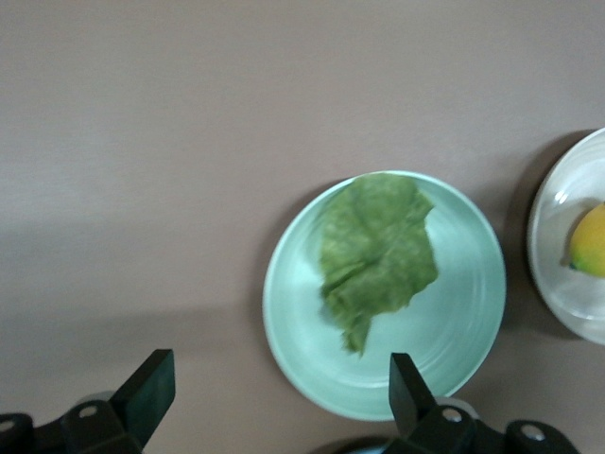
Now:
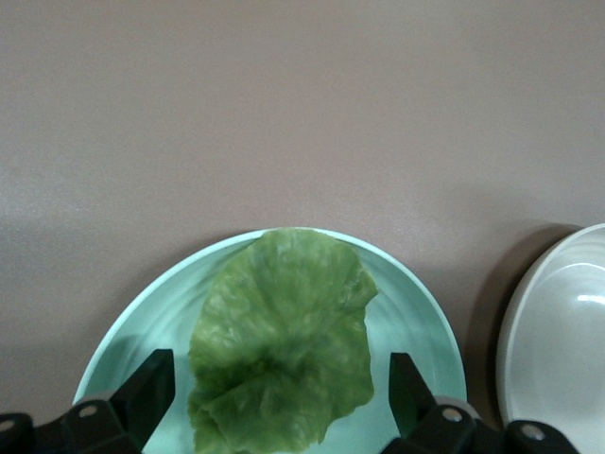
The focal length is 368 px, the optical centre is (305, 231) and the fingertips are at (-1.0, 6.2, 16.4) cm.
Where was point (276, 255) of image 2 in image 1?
[363, 192]
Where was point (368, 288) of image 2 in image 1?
[425, 205]
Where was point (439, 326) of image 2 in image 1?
[479, 224]
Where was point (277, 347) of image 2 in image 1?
[371, 250]
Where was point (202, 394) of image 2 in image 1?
[330, 285]
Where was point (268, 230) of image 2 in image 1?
[356, 177]
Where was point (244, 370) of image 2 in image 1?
[352, 267]
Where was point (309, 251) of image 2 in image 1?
[384, 186]
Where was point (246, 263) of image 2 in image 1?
[344, 200]
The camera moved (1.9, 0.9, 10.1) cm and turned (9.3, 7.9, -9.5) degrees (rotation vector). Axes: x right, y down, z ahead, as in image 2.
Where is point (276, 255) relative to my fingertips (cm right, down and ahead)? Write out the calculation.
Match in image 1: (363, 192)
Lens distortion: small
Without the rotation = (363, 192) rotated by (-9.3, -7.9, 9.5) degrees = (312, 258)
Parallax in x = 312 − 276 = 36 px
Pixels from centre = 312 − 305 = 7 px
Depth = (focal length × move right − pixels from centre × move ahead) ÷ parallax = (368 × 1.9 − 7 × 10.1) ÷ 36 = (699.2 − 70.7) ÷ 36 = 628.5 ÷ 36 = 17.5 cm
Right of the camera = (x − centre x) × depth ÷ focal length = (276 − 305) × 17.5 ÷ 368 = -1.4 cm
Down from the camera = (y − centre y) × depth ÷ focal length = (255 − 231) × 17.5 ÷ 368 = 1.1 cm
Offset = (right, down, depth) − fingertips = (-1.4, 1.1, 17.5) − (-1.0, 6.2, 16.4) = (-0.4, -5.1, 1.1) cm
Between the fingers? no
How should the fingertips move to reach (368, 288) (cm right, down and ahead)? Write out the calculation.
Match in image 1: (425, 205)
Lens distortion: small
Without the rotation = (425, 205) rotated by (-9.3, -7.9, 9.5) degrees = (369, 280)
Parallax in y = 280 − 288 = -8 px, too small to triangulate
Depth by eye ≈ 19.7 cm
Right of the camera = (x − centre x) × depth ÷ focal length = (368 − 305) × 19.7 ÷ 368 = 3.4 cm
Down from the camera = (y − centre y) × depth ÷ focal length = (288 − 231) × 19.7 ÷ 368 = 3.1 cm
Offset = (right, down, depth) − fingertips = (3.4, 3.1, 19.7) − (-1.0, 6.2, 16.4) = (4.4, -3.1, 3.3) cm
Between the fingers? no
